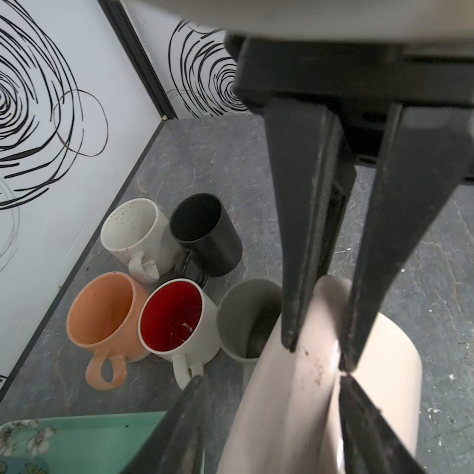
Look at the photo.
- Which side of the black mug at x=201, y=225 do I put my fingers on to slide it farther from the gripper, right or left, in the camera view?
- Right
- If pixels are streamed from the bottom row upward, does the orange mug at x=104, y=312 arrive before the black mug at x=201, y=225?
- Yes
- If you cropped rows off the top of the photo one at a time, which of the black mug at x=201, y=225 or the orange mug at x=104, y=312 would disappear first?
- The black mug
